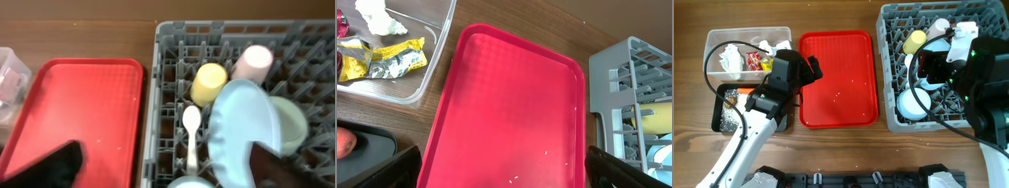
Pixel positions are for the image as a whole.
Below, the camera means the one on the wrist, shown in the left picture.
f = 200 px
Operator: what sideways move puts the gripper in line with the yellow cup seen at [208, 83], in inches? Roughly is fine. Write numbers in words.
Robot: right: three inches
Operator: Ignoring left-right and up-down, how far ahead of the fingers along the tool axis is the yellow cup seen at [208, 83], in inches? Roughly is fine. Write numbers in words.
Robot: eleven inches
